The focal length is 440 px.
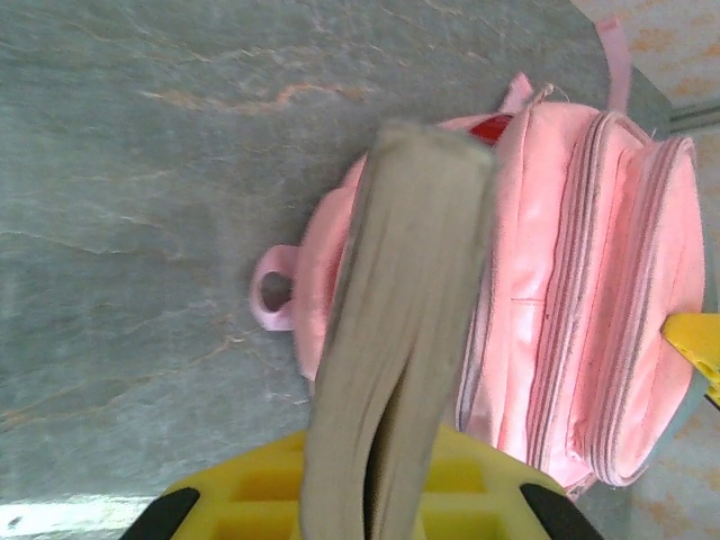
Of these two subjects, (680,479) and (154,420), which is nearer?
(154,420)

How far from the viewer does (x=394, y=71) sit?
385 millimetres

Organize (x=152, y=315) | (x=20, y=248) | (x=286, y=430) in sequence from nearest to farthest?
(x=20, y=248) < (x=152, y=315) < (x=286, y=430)

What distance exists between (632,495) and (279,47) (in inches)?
30.77

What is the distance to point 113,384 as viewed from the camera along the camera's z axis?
26.5 cm

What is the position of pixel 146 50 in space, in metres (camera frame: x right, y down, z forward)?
(-0.129, -0.138, 0.273)

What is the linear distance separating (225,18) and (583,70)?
1.538ft

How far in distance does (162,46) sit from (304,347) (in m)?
0.21

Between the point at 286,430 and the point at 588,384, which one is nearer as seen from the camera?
the point at 588,384

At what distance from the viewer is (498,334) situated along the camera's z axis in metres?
0.22

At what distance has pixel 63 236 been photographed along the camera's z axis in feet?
0.82

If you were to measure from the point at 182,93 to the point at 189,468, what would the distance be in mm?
246

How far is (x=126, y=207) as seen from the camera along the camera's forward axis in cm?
26.8

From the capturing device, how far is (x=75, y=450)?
25.5cm

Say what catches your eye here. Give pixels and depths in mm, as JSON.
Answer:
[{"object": "student bag", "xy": [585, 281], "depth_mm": 239}]

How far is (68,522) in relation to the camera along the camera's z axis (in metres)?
0.25

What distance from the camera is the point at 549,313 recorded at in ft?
0.79

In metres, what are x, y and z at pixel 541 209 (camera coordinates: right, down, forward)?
(0.101, -0.033, 0.237)
